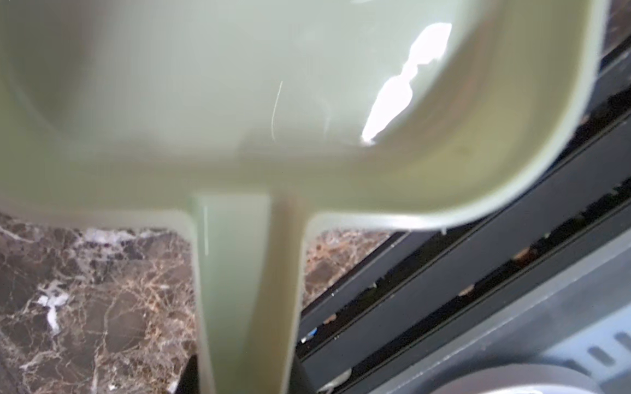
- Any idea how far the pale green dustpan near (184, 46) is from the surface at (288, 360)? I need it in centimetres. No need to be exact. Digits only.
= 7
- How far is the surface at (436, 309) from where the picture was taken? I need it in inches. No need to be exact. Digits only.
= 7
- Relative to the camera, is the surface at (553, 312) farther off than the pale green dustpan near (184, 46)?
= Yes.
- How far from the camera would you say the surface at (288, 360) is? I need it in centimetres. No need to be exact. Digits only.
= 8
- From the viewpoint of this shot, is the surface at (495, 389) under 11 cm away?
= No.
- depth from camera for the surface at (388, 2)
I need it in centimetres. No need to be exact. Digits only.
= 8
